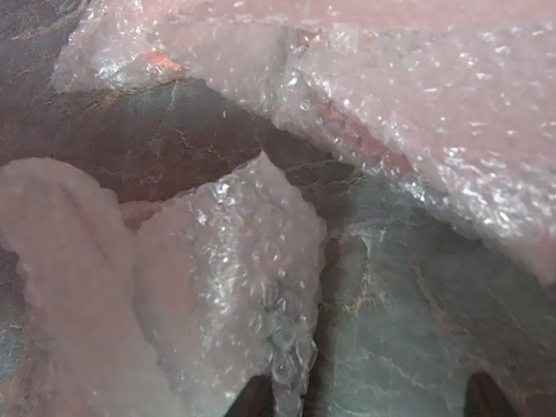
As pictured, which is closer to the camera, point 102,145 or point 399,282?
point 399,282

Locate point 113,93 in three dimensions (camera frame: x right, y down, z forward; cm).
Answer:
(-10.5, -7.2, 30.4)

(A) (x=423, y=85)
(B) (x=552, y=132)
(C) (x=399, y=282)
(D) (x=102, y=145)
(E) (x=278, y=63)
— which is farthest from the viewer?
(D) (x=102, y=145)

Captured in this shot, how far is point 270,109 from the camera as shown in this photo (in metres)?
0.187

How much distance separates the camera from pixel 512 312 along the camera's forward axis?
0.131 meters

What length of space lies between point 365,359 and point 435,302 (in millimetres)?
32

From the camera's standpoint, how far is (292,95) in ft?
0.578

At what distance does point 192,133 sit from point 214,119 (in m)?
0.016

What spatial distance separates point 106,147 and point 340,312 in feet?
0.627

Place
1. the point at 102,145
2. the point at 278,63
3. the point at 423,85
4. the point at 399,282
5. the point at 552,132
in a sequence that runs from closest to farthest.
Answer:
the point at 552,132 < the point at 423,85 < the point at 399,282 < the point at 278,63 < the point at 102,145

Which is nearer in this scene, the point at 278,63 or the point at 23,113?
the point at 278,63

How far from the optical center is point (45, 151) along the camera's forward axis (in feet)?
1.093

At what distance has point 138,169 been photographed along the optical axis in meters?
0.266

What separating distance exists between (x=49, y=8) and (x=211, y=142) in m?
0.260

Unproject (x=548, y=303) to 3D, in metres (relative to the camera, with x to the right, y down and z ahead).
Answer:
(0.085, 0.028, 0.125)

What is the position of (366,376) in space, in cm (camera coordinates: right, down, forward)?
(3.3, 5.5, 15.7)

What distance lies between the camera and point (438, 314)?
0.146m

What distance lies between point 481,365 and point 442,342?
0.046 feet

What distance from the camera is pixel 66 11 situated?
0.379 m

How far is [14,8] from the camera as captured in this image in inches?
17.36

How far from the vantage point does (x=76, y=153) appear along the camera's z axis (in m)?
0.309
